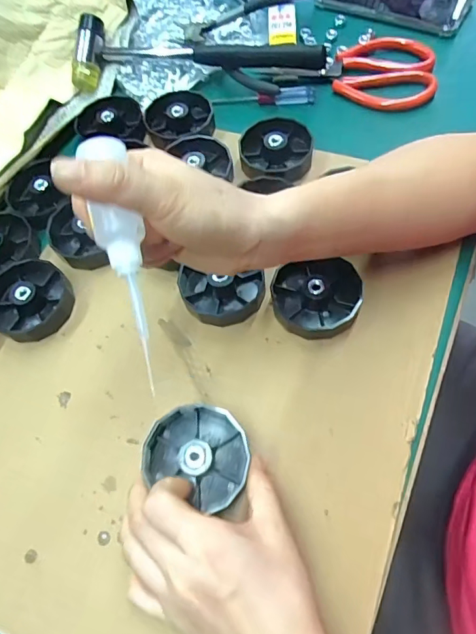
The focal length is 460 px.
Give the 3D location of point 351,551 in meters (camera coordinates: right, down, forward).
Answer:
(0.071, 0.146, 0.284)

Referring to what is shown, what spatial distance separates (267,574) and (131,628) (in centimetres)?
10.6

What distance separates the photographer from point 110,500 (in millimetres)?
311

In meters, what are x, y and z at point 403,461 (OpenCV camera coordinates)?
(0.112, 0.097, 0.306)

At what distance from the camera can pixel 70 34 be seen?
1.612 feet

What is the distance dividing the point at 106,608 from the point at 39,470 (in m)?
0.102

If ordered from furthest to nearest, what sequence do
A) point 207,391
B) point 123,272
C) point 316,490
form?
1. point 207,391
2. point 316,490
3. point 123,272

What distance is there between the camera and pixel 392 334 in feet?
1.139

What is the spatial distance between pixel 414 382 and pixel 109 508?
231 mm

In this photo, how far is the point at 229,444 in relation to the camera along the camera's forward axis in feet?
1.014

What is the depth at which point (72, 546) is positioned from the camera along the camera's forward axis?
0.989 ft

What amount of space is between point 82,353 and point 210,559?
194mm

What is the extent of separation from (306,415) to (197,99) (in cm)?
32.7

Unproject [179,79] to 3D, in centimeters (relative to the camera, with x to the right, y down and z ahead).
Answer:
(-6.0, -24.5, 47.0)

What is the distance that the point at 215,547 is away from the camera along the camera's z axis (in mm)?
240

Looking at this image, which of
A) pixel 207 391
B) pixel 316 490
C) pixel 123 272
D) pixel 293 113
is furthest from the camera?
pixel 293 113

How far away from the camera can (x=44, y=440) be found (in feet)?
1.095

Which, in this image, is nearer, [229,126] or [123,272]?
[123,272]

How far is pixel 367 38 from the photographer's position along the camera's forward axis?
1.582 ft

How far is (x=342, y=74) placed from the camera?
465mm

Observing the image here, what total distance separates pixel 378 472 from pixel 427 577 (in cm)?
17.2

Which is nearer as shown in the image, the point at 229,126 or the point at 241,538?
the point at 241,538

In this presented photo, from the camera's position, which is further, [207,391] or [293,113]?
[293,113]
